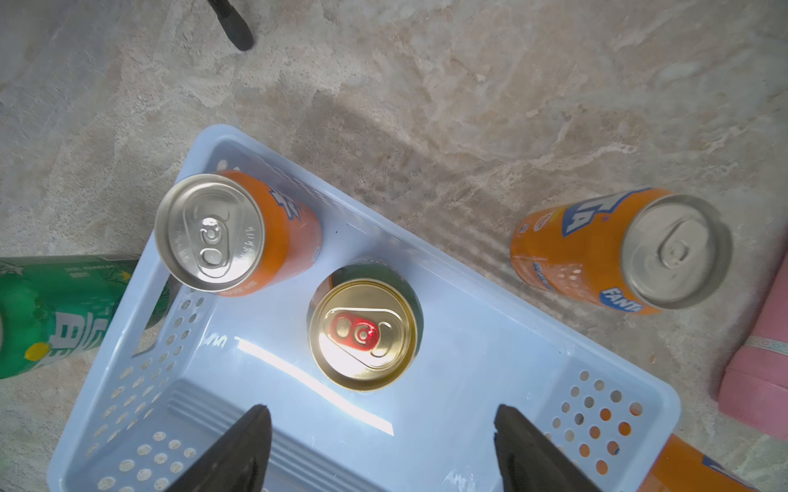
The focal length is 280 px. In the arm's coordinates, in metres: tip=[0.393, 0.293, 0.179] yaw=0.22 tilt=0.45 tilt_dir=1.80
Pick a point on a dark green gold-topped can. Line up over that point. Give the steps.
Dark green gold-topped can: pixel (362, 335)
Spot straight below the gripper: (385, 362)
Gap right in the picture ≈ -0.011 m
Gap up in the picture ≈ 0.014 m
Picture right, in the arm's axes = (cos(yaw), sin(yaw)) = (cos(0.22), sin(0.22)) = (0.976, 0.218)
Picture up, in the arm's axes = (-sin(yaw), cos(yaw)) = (-0.218, 0.976)
Move = gap right * picture right + gap up * picture up = -0.011 * (0.976, 0.218) + 0.014 * (-0.218, 0.976) = (-0.014, 0.011) m
New position = tip + move = (0.393, 0.293) + (-0.014, 0.011) = (0.379, 0.304) m
Distance to move = sqrt((-0.014)^2 + 0.011^2) = 0.018 m
Lined up before moving (within 0.02 m)? 0.018 < 0.02, so yes
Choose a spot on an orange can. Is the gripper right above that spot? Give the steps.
Orange can: pixel (222, 232)
Spot straight below the gripper: (385, 362)
Gap right in the picture ≈ -0.082 m
Gap up in the picture ≈ 0.062 m
Picture right, in the arm's axes = (cos(yaw), sin(yaw)) = (cos(0.22), sin(0.22)) = (0.976, 0.218)
Picture up, in the arm's axes = (-sin(yaw), cos(yaw)) = (-0.218, 0.976)
Move = gap right * picture right + gap up * picture up = -0.082 * (0.976, 0.218) + 0.062 * (-0.218, 0.976) = (-0.094, 0.043) m
New position = tip + move = (0.393, 0.293) + (-0.094, 0.043) = (0.299, 0.336) m
Distance to move = sqrt((-0.094)^2 + 0.043^2) = 0.103 m
Lined up (within 0.02 m)? 0.103 >= 0.02, so no
